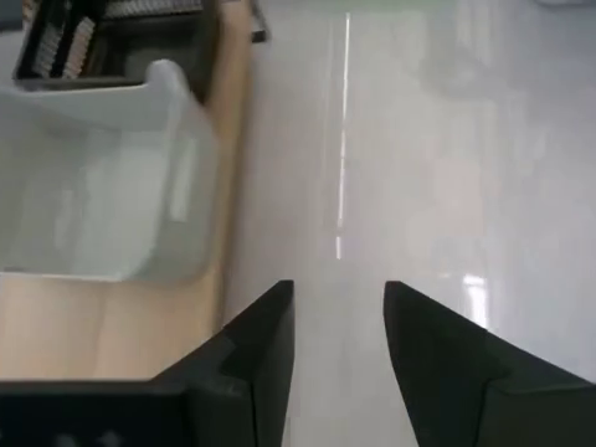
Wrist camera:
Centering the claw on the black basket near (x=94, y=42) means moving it 8.4 inches left and 3.6 inches up.
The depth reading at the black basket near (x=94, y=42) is 15.2 inches.
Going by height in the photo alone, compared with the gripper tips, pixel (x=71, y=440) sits lower.
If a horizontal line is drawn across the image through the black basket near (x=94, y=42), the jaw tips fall below it.
